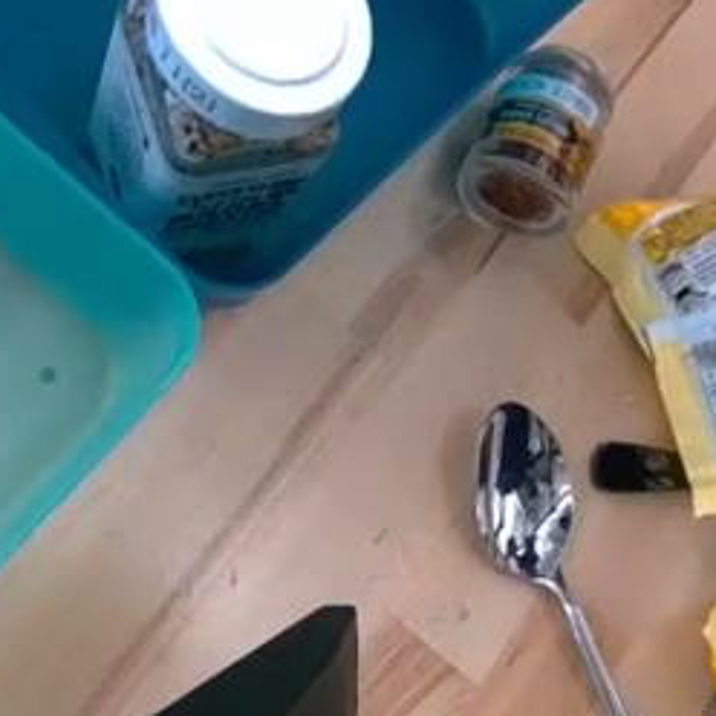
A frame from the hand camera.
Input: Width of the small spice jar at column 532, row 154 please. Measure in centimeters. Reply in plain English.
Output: A gripper closing on the small spice jar at column 532, row 154 needs an opening of about 3.6 cm.
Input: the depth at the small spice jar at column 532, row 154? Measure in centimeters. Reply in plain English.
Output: From the viewpoint of this photo, the small spice jar at column 532, row 154 is 30.3 cm away.
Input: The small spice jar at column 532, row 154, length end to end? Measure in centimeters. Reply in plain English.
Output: In real life, the small spice jar at column 532, row 154 is about 6.2 cm long.
